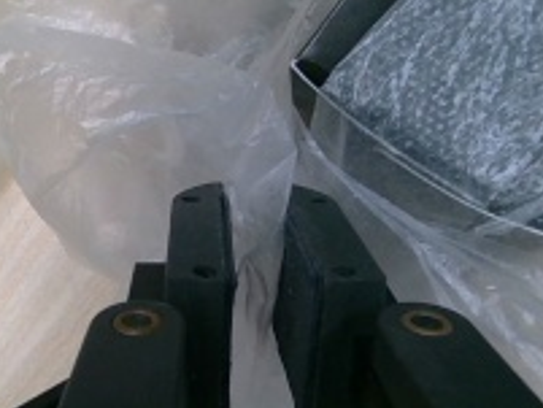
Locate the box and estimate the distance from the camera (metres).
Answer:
(528, 60), 0.125 metres

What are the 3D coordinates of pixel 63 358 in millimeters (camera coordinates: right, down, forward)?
(-50, 37, 135)

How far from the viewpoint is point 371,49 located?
12.8cm

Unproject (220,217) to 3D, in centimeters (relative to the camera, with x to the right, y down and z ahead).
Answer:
(-0.9, 0.2, 9.5)

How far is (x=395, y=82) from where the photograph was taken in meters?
0.127

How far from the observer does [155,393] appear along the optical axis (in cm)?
6.0

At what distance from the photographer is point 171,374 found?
0.209ft

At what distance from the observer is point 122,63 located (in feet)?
0.431

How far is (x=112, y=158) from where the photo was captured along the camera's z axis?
126mm

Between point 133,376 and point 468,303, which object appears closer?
point 133,376

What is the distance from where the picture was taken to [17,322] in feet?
0.449

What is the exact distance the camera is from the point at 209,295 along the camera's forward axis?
3.11 inches

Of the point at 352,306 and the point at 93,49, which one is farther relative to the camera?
the point at 93,49

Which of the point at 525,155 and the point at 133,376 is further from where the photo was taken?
the point at 525,155

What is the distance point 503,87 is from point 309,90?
3.9cm

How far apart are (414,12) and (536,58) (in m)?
0.026

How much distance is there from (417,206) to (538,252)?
26 mm

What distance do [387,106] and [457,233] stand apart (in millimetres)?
30
